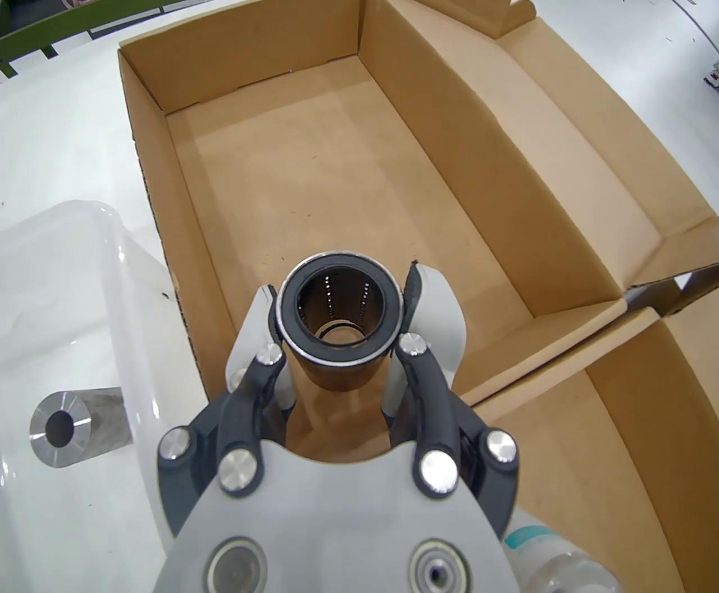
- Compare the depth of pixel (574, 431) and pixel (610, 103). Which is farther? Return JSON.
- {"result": "pixel (610, 103)"}
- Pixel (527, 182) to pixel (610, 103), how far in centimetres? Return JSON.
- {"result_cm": 23.4}
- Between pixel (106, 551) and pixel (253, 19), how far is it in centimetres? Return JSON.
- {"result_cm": 40.0}
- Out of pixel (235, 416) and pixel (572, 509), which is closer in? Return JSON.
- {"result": "pixel (235, 416)"}
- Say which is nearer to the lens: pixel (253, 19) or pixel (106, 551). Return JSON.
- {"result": "pixel (106, 551)"}
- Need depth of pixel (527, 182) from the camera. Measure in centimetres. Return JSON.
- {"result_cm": 15.8}
